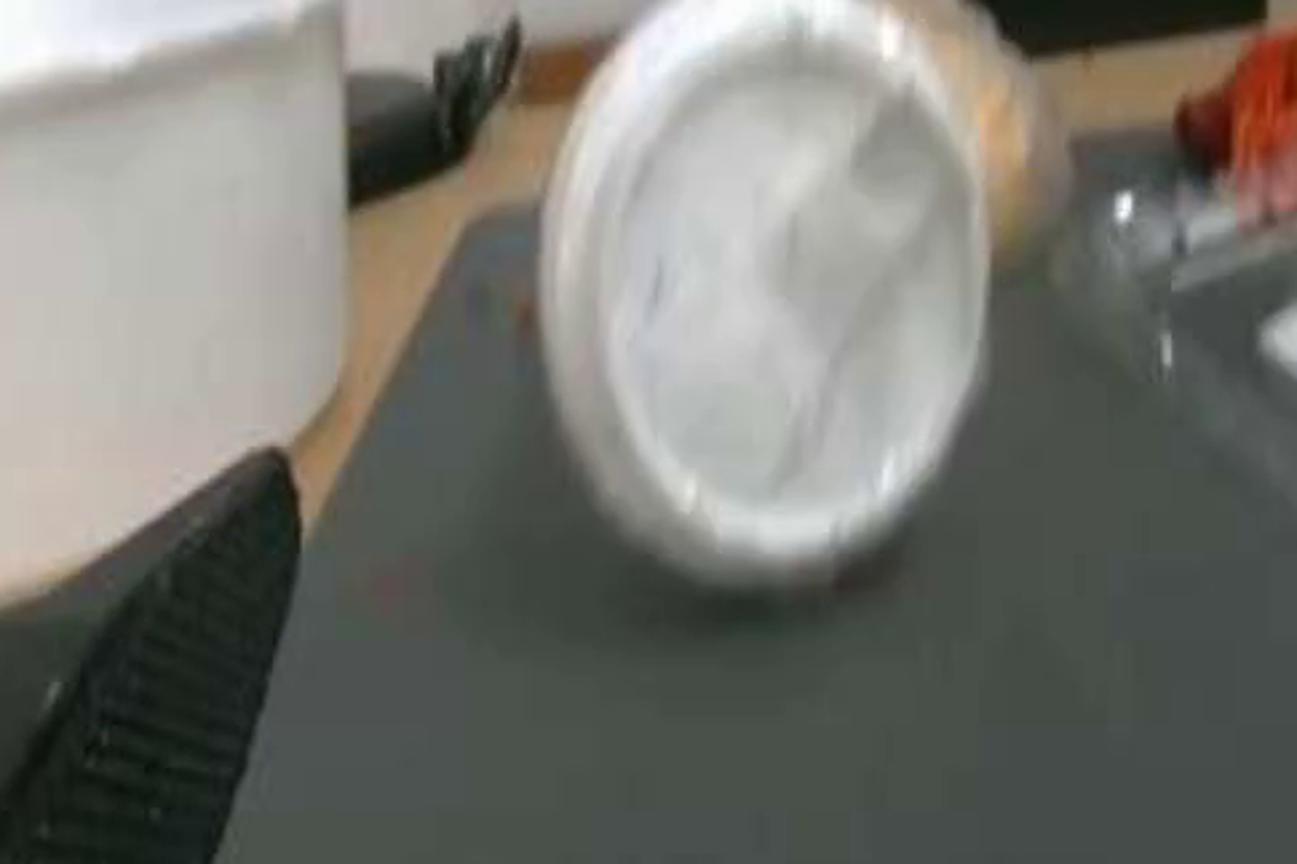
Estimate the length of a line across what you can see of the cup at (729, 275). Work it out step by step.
Actual size ≈ 8.2 cm
Opposite edges: (539, 284), (991, 263)
Apparent size = sqrt((991 - 539)^2 + (284 - 263)^2) = 452 px
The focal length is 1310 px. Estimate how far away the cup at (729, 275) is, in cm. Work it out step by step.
Distance from the camera = focal length * actual size / apparent size = 1310 * 8.2 / 452 = 23.8 cm
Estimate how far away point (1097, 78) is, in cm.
58.7
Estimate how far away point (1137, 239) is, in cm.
36.3
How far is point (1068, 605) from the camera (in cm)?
24.0
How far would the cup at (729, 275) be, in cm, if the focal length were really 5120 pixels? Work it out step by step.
Distance from the camera = focal length * actual size / apparent size = 5120 * 8.2 / 452 = 92.9 cm
